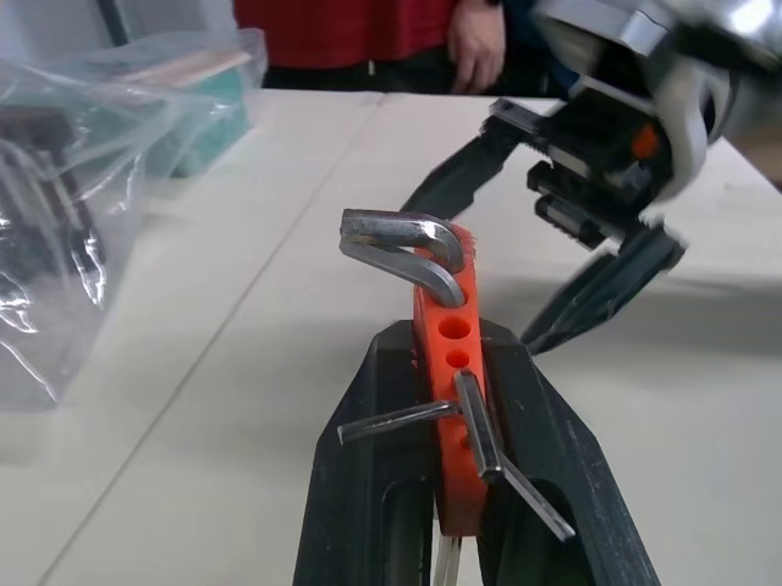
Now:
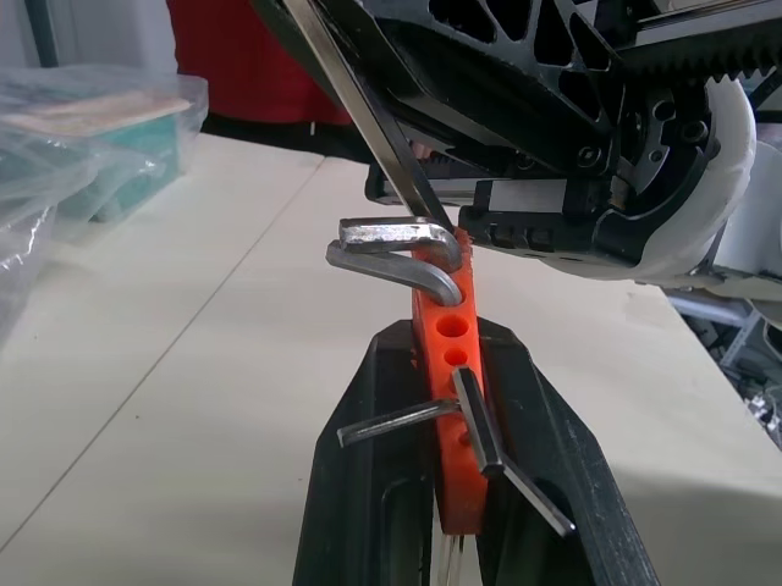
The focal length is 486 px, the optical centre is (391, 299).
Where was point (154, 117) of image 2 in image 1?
[219, 72]
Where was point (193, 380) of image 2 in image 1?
[283, 300]
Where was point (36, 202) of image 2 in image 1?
[128, 151]
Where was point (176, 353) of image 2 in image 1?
[265, 279]
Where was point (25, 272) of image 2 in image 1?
[128, 222]
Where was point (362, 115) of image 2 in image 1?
moved
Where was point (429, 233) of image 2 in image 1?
moved
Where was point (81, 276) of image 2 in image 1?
[175, 223]
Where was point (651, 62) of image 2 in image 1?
moved
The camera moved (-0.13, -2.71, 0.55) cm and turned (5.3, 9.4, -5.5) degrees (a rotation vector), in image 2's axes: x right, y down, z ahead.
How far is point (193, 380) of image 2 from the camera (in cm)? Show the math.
Same point in image 1: (283, 300)
Lens distortion: small
Corrected for the turn = (283, 300) rotated by (-5.3, -9.4, 5.5) degrees = (193, 331)
Parallax in y = 331 - 380 = -49 px
Pixels from centre = 331 - 299 = 32 px
Depth = (focal length * move down - pixels from centre * move ahead) / parallax = (486 * (-2.71) - 32 * 0.55) / (-49) = (-1317.06 - 17.6) / (-49) = -1334.66 / (-49) = 27.2 cm
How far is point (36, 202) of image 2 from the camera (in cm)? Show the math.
Same point in image 1: (128, 151)
Lens distortion: small
Corrected for the turn = (128, 151) rotated by (-5.3, -9.4, 5.5) degrees = (39, 156)
Parallax in y = 156 - 202 = -46 px
Pixels from centre = 156 - 299 = -143 px
Depth = (focal length * move down - pixels from centre * move ahead) / parallax = (486 * (-2.71) - (-143) * 0.55) / (-46) = (-1317.06 - (-78.65)) / (-46) = -1238.41 / (-46) = 26.9 cm
